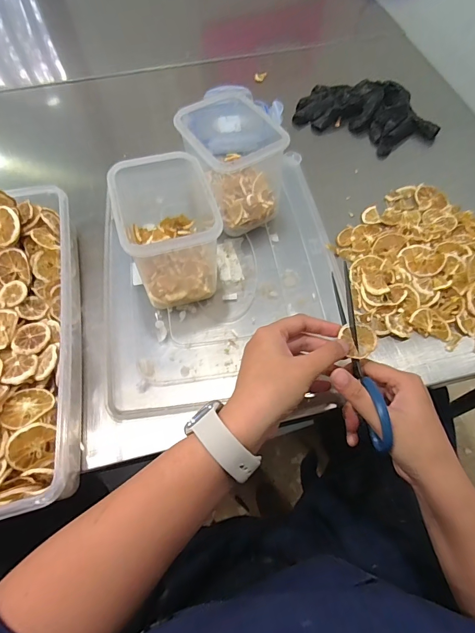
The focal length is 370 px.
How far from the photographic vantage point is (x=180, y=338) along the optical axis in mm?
421

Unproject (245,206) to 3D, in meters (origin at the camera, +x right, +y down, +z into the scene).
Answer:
(0.010, -0.138, 0.468)

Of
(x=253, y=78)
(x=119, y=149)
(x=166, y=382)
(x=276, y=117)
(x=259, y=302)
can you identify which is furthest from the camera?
(x=119, y=149)

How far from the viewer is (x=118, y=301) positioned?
17.31 inches

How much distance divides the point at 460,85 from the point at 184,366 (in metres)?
1.371

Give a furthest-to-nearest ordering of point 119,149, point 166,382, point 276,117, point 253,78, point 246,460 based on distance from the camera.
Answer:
point 119,149, point 253,78, point 276,117, point 166,382, point 246,460

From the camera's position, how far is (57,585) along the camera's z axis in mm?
243

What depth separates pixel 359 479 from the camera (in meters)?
0.482

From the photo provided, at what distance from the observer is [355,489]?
474 millimetres

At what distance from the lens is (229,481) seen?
28.1 cm

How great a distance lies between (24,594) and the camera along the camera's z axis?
0.244m

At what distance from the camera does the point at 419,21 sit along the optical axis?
1256mm

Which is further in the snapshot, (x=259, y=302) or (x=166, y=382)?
(x=259, y=302)

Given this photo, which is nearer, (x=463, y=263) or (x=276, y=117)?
(x=463, y=263)

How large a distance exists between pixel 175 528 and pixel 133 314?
23.9cm

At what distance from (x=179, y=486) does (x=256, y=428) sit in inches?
2.74

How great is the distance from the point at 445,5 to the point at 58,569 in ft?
5.362

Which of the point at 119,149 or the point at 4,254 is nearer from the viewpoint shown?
the point at 4,254

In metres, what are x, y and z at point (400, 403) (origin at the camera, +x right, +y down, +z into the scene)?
(0.143, 0.076, 0.327)

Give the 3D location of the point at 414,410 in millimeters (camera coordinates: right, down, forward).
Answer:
(151, 80, 318)

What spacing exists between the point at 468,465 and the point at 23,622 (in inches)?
44.32

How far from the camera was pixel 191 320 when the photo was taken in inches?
17.10

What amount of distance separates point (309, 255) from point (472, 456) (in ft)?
3.030
